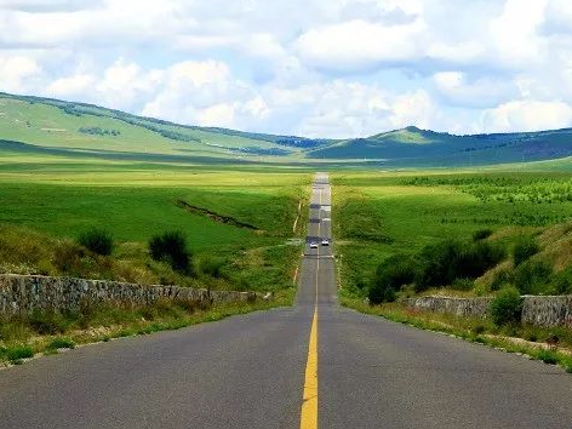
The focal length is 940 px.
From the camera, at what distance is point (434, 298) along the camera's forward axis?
5372 centimetres

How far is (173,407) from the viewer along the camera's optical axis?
12.6 meters

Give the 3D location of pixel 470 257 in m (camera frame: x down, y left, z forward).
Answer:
(3.17, -13.61, 69.15)

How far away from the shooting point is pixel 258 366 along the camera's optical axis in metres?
17.7

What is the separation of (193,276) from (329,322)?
34.7 m

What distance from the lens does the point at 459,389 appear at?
49.3 feet

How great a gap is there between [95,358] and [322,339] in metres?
8.53

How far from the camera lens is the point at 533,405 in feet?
44.2

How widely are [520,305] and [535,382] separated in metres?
15.4

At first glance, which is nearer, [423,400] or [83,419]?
[83,419]

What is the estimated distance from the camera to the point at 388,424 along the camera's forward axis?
1158cm

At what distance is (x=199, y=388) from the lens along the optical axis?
14460mm

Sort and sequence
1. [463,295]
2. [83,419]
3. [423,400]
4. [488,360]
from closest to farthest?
[83,419]
[423,400]
[488,360]
[463,295]

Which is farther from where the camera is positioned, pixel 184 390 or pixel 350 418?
pixel 184 390

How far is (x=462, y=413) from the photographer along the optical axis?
12.6 metres

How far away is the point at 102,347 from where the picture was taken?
2152cm

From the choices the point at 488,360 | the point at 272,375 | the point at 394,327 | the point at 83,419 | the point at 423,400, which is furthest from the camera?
the point at 394,327

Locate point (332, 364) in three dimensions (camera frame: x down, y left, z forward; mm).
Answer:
(2920, -911, 18393)

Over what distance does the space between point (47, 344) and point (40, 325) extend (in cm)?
297

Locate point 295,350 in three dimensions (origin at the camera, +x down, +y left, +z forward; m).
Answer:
(3.09, -0.21, 21.40)

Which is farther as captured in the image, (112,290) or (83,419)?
(112,290)

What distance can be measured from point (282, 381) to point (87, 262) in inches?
757

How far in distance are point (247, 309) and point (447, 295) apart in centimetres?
1294
